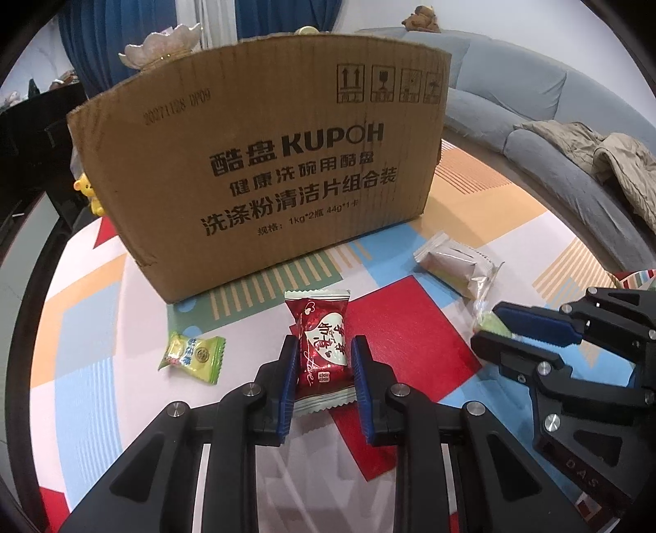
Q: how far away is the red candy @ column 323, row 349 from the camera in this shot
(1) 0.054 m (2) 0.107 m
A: 2
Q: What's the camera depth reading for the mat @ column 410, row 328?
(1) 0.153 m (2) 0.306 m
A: 1
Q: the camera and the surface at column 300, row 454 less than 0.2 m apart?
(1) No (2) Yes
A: 2
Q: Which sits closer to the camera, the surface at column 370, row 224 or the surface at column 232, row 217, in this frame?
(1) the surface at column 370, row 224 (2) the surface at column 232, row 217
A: 2
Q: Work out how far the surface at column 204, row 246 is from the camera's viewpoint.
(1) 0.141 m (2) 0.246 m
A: 1
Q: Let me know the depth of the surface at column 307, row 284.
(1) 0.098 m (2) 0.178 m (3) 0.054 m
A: 2
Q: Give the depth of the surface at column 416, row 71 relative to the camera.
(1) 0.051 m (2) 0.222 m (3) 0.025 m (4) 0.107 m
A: 4
